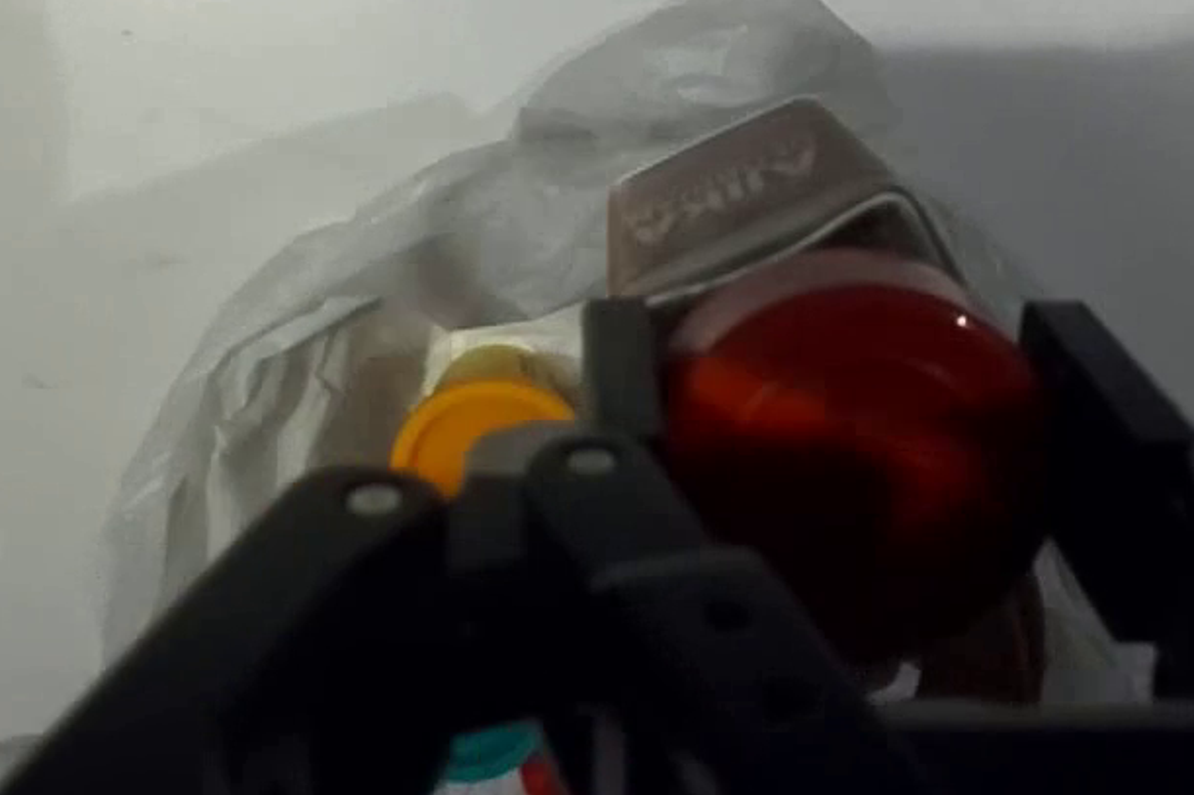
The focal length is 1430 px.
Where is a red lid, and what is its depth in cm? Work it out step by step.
Pixel: (856, 436)
Edge pixels: (717, 291), (1010, 584)
Apparent span = √((1010 - 717)² + (584 - 291)²) = 414 px
Real span ≈ 4.5 cm
Distance = focal length × real span / apparent span = 1430 × 4.5 / 414 = 15.5 cm
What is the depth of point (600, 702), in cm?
10.5
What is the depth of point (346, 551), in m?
0.11
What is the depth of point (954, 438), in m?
0.15
